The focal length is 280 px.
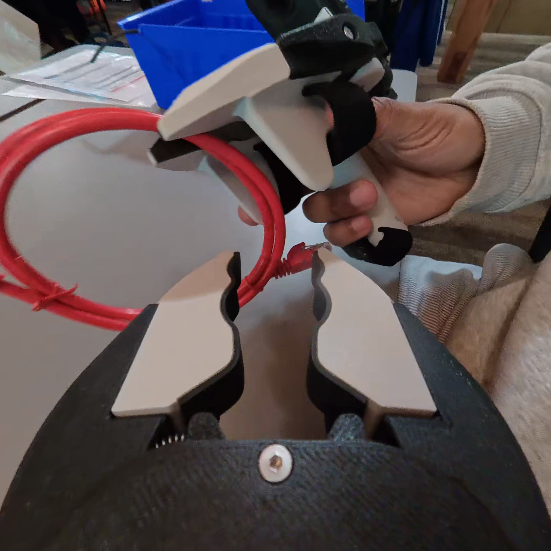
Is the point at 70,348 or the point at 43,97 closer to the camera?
the point at 70,348

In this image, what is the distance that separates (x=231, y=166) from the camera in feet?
0.413

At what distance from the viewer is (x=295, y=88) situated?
0.380 feet

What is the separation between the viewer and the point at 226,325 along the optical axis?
0.085 meters

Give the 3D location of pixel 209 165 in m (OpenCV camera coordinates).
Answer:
(-0.032, -0.054, 0.137)

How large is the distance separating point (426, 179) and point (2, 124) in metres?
0.575

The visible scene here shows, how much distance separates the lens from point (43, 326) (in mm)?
211

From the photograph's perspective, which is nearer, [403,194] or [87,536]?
[87,536]

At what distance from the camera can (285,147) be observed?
0.364 ft

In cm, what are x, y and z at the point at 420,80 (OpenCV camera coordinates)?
(120.1, -162.3, 228.3)

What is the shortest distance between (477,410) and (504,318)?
20.2cm

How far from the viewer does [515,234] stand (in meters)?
1.209

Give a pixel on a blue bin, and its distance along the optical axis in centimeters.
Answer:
(192, 42), 33.7 centimeters

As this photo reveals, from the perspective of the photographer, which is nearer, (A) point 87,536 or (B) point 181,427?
(A) point 87,536

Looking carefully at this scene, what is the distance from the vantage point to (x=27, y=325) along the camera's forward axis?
0.212 meters

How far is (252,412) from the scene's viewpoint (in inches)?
6.71

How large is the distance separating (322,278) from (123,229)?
238mm

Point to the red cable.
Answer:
(127, 212)

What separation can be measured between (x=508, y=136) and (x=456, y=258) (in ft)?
3.811
